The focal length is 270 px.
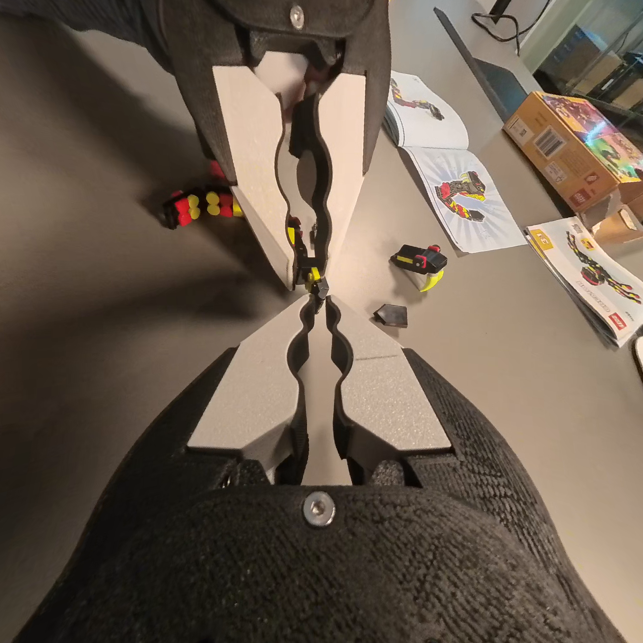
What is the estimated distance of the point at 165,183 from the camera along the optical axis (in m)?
0.18

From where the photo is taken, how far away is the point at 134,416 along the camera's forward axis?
0.13 meters

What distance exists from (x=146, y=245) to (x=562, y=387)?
31.8cm

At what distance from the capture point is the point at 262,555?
0.04m

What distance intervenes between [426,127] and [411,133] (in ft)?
0.08

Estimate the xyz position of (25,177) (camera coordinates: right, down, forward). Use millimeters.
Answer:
(-171, -83, 155)

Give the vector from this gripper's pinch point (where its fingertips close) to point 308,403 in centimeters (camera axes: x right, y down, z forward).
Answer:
(-0.7, 6.0, 0.1)

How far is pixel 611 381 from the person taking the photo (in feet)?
0.77

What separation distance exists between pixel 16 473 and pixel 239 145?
0.533ft

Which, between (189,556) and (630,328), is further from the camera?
(630,328)

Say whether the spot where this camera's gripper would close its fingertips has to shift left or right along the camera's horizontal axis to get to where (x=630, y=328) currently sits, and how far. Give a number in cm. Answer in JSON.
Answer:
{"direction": "right", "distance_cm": 29.2}

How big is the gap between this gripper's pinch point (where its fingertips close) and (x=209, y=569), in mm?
124

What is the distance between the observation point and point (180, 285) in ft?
0.52

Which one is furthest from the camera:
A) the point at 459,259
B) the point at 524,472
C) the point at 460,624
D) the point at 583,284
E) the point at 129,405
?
the point at 583,284

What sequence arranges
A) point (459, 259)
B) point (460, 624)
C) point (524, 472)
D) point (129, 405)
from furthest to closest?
point (459, 259) > point (129, 405) > point (524, 472) > point (460, 624)

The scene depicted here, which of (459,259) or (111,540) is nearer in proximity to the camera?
(111,540)

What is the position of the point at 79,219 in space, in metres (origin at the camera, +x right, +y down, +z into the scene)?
(-0.139, -0.059, 0.156)

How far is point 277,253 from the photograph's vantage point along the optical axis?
0.14 metres

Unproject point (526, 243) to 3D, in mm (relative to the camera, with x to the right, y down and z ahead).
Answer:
(212, -80, 279)

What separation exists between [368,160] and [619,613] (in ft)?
0.97

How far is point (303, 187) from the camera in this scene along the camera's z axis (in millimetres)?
175

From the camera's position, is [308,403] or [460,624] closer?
[460,624]

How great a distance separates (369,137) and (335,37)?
1.54 inches

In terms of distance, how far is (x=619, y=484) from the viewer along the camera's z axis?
0.19 meters

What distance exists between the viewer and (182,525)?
0.05 m

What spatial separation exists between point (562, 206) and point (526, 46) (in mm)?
3341

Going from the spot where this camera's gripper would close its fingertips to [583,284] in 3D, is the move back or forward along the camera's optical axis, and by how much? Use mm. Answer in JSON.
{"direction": "forward", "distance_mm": 118}
